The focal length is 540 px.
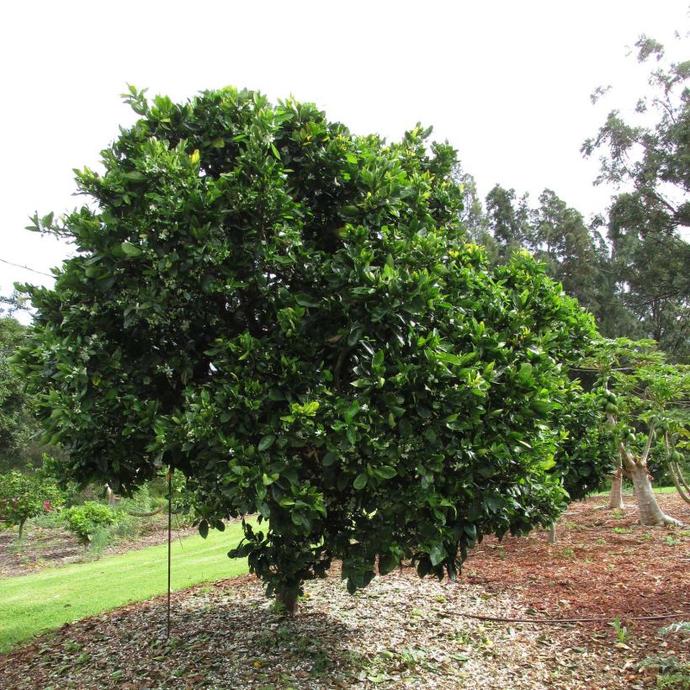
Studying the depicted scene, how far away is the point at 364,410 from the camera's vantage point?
3.22m

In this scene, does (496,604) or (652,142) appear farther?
(652,142)

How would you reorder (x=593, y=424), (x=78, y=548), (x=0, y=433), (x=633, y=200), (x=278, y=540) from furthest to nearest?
(x=633, y=200)
(x=0, y=433)
(x=78, y=548)
(x=593, y=424)
(x=278, y=540)

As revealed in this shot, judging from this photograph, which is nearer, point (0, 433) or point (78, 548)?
point (78, 548)

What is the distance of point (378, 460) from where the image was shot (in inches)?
127

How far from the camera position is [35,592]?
8.23 meters

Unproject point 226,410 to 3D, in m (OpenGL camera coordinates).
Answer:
(-0.72, -0.40, -3.28)

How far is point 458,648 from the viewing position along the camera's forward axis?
4.97 m

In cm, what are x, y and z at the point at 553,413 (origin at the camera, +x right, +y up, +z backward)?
(182, -60, -473)

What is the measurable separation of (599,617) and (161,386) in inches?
187

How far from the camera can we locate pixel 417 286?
3.37 meters

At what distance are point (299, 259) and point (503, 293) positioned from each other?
1.67m

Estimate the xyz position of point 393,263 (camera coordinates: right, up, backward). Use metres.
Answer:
(0.31, 0.52, -3.47)

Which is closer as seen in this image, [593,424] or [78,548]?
[593,424]

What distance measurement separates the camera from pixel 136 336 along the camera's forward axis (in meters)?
3.83

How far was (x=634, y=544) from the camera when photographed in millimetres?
8062

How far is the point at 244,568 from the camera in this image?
27.2 feet

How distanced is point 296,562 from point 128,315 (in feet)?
6.74

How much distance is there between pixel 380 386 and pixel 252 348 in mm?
851

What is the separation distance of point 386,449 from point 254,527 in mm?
8529

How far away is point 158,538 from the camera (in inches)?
552

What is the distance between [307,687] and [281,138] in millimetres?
4140

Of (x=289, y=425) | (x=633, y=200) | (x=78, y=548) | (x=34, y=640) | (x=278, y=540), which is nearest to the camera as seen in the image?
(x=289, y=425)
